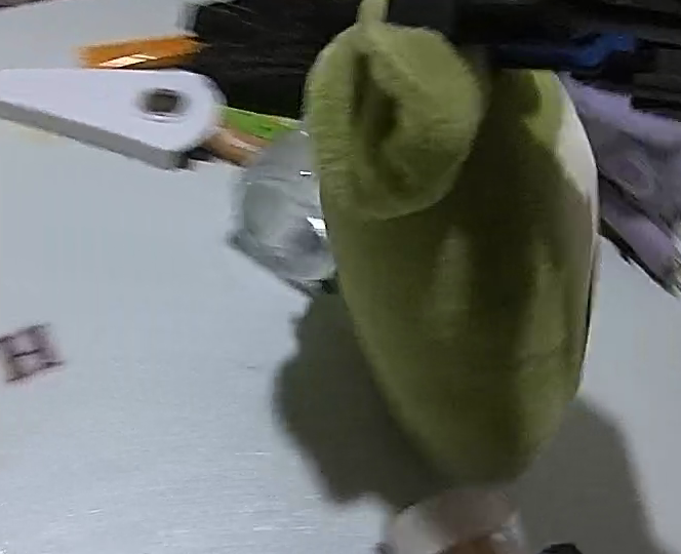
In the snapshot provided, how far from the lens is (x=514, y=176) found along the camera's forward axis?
177mm

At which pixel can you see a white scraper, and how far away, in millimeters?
(119, 113), 359 millimeters

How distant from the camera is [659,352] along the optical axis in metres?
0.390

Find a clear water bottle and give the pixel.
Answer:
(283, 205)

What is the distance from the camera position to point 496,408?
0.686 ft

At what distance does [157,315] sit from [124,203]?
0.079 metres

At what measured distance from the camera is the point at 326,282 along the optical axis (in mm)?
334

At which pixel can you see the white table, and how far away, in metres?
(170, 472), 0.244 metres

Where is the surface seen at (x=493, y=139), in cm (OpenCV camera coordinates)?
(4.4, -4.0, 17.4)

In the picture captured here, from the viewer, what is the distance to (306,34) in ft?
1.385

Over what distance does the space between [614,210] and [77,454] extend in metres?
0.393

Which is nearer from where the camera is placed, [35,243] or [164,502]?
[164,502]

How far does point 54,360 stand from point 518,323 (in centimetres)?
19.7

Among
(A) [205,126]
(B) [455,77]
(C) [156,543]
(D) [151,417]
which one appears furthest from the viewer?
(A) [205,126]

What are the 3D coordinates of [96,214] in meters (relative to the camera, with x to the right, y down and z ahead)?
(-0.130, -0.036, 0.323)

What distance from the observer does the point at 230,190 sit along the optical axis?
1.193 ft

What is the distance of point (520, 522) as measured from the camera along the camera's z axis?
276 millimetres

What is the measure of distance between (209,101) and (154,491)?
251 mm

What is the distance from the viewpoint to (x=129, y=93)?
14.68 inches

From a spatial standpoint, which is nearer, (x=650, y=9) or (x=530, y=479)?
(x=650, y=9)
